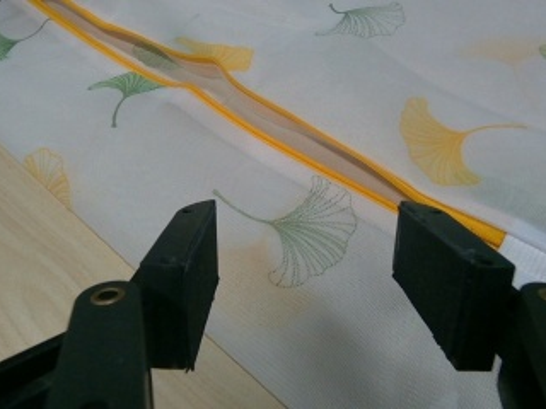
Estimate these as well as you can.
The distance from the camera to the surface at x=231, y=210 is 16.2 cm.
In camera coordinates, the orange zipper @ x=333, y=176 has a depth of 16.7 cm.
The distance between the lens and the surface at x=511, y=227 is 14.4 cm.
